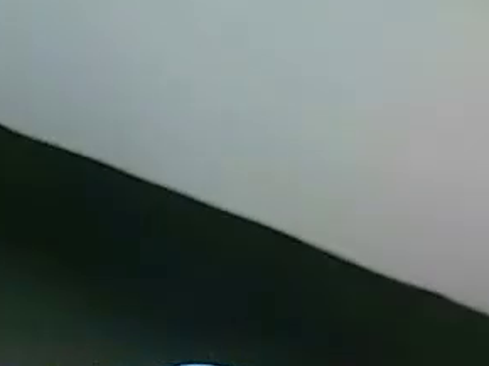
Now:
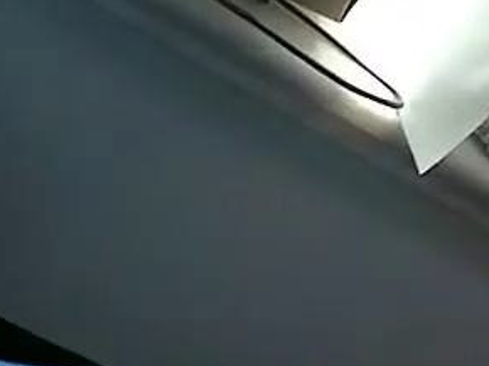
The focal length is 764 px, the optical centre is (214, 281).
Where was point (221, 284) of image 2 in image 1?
[404, 128]
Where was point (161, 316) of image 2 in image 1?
[338, 172]
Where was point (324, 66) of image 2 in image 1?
out of view
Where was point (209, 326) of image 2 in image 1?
[392, 178]
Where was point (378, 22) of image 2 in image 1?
out of view
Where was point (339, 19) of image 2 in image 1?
out of view
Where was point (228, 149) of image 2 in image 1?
out of view
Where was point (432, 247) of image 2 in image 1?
out of view
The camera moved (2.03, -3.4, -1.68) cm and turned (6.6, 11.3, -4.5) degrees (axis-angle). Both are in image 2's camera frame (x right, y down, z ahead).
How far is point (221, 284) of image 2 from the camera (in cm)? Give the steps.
In image 1: (404, 128)
Lens distortion: small
With the camera's turn undone = (404, 128) rotated by (-6.6, -11.3, 4.5) degrees = (255, 230)
Shift in y = 230 - 284 = -54 px
Pixels from centre = 230 - 281 = -51 px
Depth = (focal length * move down - pixels from centre * move ahead) / shift = (764 * (-3.4) - (-51) * (-1.68)) / (-54) = (-2597.6 - 85.68) / (-54) = -2683.28 / (-54) = 49.7 cm
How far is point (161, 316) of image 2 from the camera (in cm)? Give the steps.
In image 1: (338, 172)
Lens distortion: small
With the camera's turn undone = (338, 172) rotated by (-6.6, -11.3, 4.5) degrees = (190, 266)
Shift in y = 266 - 316 = -50 px
Pixels from centre = 266 - 281 = -15 px
Depth = (focal length * move down - pixels from centre * move ahead) / shift = (764 * (-3.4) - (-15) * (-1.68)) / (-50) = (-2597.6 - 25.2) / (-50) = -2622.8 / (-50) = 52.5 cm
